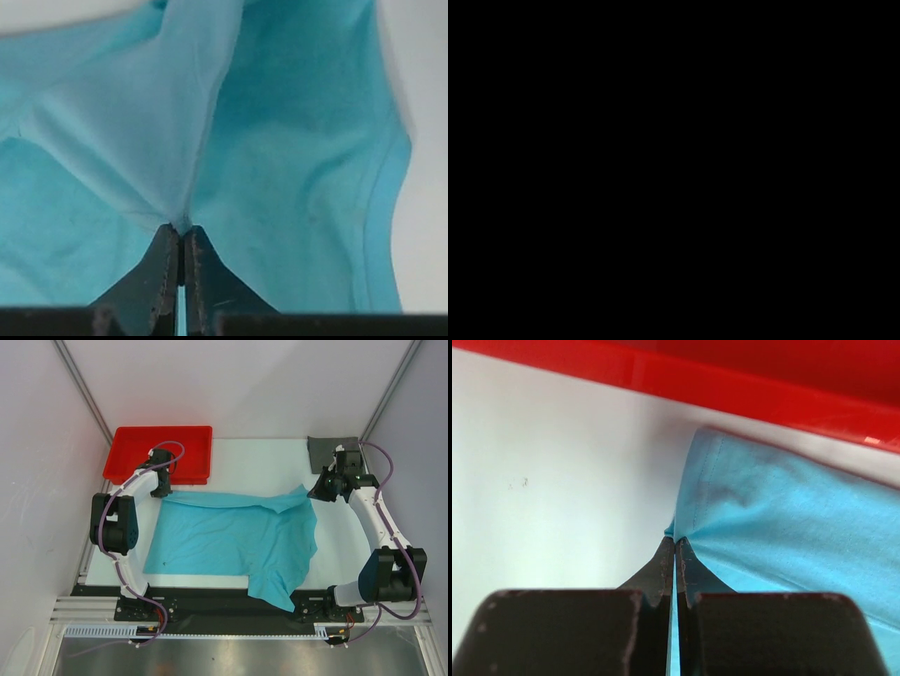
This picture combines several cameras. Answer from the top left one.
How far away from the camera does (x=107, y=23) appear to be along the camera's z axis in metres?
0.320

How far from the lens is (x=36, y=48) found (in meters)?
0.346

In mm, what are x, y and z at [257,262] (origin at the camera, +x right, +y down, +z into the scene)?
(22, 66, 322)

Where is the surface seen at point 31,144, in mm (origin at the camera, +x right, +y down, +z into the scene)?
(-156, -18, 364)

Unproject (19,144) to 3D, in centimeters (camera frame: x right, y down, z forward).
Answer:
(-16.8, -1.9, 36.8)

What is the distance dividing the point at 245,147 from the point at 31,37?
0.187m

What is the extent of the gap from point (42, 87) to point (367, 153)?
0.233m

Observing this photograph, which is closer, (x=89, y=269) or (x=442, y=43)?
(x=442, y=43)

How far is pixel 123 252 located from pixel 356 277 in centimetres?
17.3

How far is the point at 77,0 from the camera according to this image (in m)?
0.329

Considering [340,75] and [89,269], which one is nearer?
[340,75]

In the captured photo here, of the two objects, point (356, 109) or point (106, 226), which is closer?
point (356, 109)

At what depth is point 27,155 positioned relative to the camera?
368 millimetres

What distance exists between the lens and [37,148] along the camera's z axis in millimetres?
363

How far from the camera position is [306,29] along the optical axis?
0.277m

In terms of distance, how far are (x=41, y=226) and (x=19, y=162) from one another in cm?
5.7

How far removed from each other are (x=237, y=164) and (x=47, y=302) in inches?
8.82

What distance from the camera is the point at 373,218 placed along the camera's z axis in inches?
11.49

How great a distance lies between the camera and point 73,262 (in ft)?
1.247

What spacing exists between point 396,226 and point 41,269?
28.9 cm

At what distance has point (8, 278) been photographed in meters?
0.408
